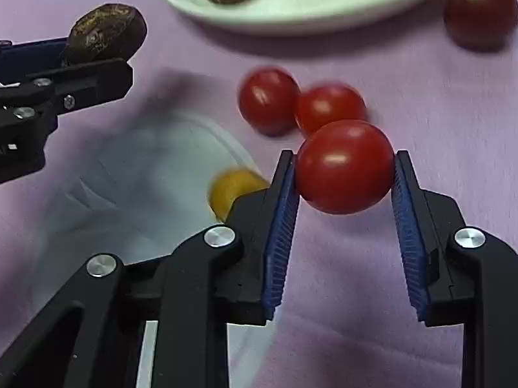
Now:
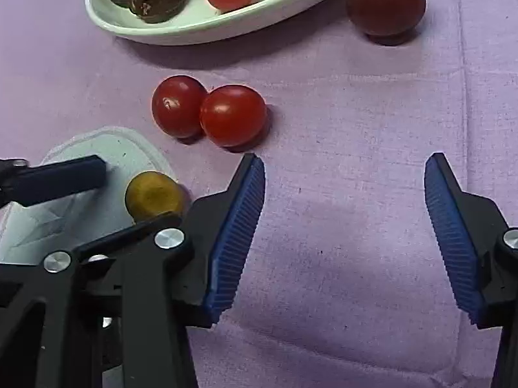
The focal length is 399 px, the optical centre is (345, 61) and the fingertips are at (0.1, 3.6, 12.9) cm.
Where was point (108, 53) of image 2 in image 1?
[173, 32]
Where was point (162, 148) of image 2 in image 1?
[243, 141]
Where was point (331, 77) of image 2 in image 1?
[426, 82]
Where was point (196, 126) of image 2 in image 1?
[288, 122]
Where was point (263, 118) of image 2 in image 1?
[363, 119]
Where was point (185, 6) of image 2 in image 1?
out of view
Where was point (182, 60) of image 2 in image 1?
[261, 48]
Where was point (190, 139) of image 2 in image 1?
[277, 135]
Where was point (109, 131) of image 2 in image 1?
[179, 118]
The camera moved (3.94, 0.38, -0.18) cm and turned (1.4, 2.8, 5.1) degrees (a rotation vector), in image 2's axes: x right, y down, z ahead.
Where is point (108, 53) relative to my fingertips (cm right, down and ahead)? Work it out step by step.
In image 1: (173, 32)
Lens distortion: too large to triangulate
Depth by eye ≈ 25.2 cm
Right of the camera ≈ -17.1 cm
Down from the camera ≈ -0.6 cm
Offset = (right, down, depth) - fingertips = (-17.1, -0.6, 25.2) - (0.1, 3.6, 12.9) = (-17.2, -4.2, 12.3) cm
If I closed now, would that point be between the fingertips? no
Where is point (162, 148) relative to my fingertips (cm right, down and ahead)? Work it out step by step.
In image 1: (243, 141)
Lens distortion: too large to triangulate
Depth by eye ≈ 18.9 cm
Right of the camera ≈ -9.6 cm
Down from the camera ≈ 4.5 cm
Offset = (right, down, depth) - fingertips = (-9.6, 4.5, 18.9) - (0.1, 3.6, 12.9) = (-9.7, 0.9, 6.0) cm
If I closed now, would that point be between the fingertips? no
